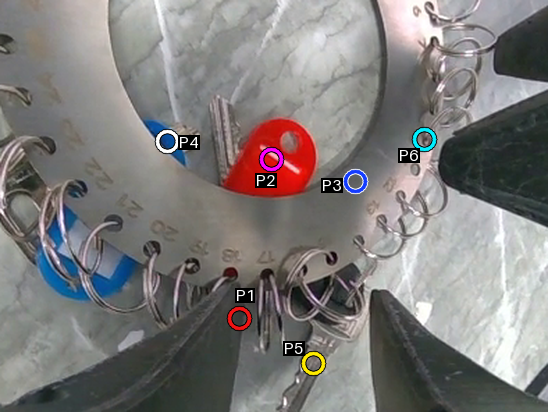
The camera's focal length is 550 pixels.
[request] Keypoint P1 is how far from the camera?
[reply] 14.4 centimeters
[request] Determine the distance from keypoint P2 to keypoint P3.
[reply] 3.2 centimeters
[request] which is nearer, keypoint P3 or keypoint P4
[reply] Keypoint P4
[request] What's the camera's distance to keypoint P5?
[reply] 17.6 centimeters
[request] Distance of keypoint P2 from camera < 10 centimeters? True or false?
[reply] False
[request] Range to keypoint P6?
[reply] 18.8 centimeters
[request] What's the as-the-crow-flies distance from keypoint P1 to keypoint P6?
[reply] 9.2 centimeters
